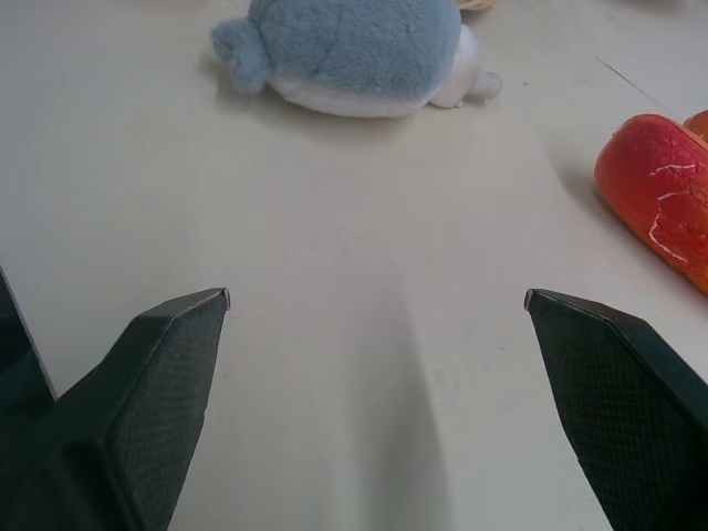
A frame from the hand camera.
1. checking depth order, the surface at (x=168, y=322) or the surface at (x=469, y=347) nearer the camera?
the surface at (x=168, y=322)
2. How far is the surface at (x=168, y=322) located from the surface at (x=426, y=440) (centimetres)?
9.0 cm
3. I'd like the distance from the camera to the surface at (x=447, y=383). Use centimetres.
14.4 cm
